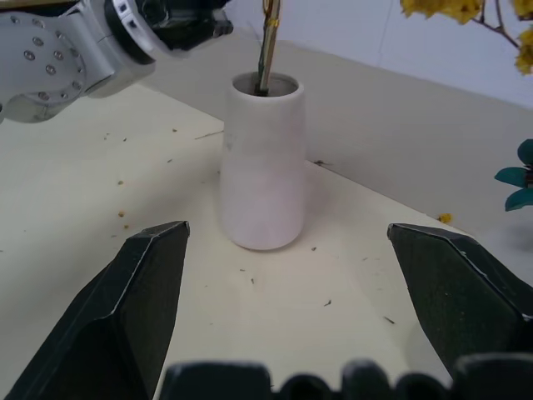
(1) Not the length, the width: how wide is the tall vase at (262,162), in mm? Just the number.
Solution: 65
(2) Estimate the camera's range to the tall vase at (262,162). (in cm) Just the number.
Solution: 24.4
